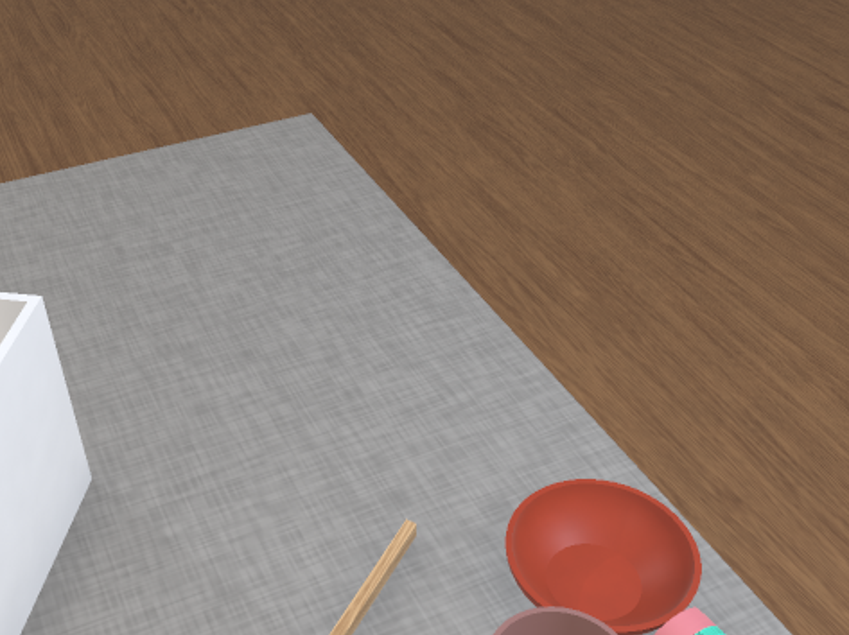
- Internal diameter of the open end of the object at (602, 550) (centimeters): 11 cm
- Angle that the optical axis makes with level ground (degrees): 38 deg
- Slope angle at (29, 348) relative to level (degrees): 90 deg
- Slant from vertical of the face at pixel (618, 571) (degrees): 90 deg
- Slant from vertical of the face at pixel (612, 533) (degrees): 52 deg
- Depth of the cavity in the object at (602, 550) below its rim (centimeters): 3 cm
